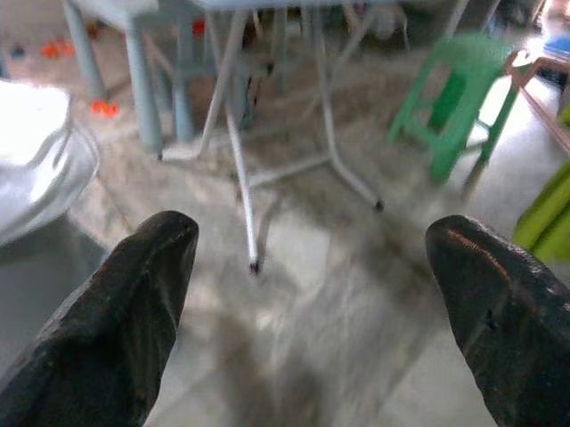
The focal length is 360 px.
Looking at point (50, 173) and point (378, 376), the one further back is point (378, 376).
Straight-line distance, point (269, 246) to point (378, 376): 0.437 m.
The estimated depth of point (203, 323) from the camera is 0.861 m.
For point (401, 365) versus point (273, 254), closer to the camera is point (401, 365).
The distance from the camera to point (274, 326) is 0.873 m.
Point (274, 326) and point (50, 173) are 0.661 m apart.
